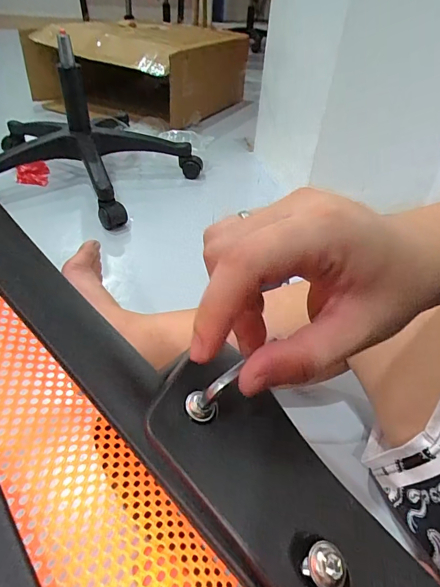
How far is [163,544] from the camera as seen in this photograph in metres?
0.133

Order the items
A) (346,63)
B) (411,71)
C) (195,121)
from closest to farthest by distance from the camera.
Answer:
1. (346,63)
2. (411,71)
3. (195,121)

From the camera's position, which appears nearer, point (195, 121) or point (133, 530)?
point (133, 530)

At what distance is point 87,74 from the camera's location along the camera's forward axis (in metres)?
1.355

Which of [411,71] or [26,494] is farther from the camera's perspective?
[411,71]

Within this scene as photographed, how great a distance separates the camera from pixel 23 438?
0.149m

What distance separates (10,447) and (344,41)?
55.0cm

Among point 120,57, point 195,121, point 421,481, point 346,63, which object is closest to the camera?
point 421,481

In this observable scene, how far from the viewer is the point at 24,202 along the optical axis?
85.7cm

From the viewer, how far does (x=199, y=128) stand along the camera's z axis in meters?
1.430

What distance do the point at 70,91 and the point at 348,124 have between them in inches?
24.28

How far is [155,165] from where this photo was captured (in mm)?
1050

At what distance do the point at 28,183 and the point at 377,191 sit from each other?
83.5cm

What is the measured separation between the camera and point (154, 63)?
117.9 cm

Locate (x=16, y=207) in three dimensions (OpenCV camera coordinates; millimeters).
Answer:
(-444, -188, 832)

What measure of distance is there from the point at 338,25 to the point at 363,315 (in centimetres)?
42.5

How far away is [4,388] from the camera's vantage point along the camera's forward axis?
15.7 cm

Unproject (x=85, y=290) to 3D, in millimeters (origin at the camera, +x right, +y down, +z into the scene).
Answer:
(-184, -4, 522)

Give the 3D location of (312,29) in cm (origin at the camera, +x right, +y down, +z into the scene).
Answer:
(10.6, -30.0, 43.5)

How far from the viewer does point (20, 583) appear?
107mm

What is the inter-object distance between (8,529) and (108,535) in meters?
0.033

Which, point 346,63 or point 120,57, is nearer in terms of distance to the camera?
point 346,63

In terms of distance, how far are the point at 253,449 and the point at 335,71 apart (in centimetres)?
56.7
